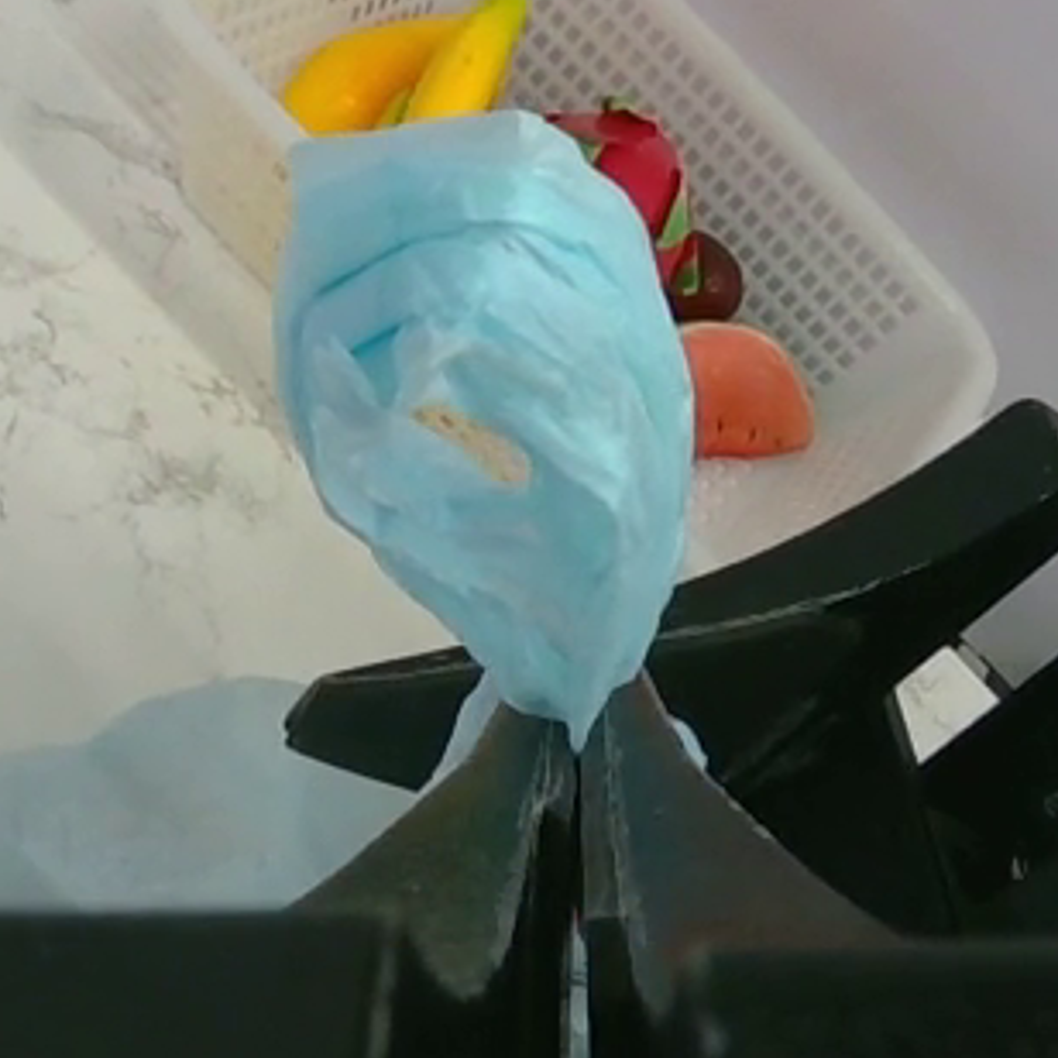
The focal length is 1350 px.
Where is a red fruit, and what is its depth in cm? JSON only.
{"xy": [753, 403], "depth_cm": 63.8}
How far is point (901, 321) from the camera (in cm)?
65.3
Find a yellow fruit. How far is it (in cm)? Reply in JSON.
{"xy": [348, 80], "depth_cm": 55.8}
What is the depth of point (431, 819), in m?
0.098
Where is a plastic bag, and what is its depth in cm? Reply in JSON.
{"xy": [479, 352], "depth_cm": 12.2}
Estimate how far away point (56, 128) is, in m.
0.542
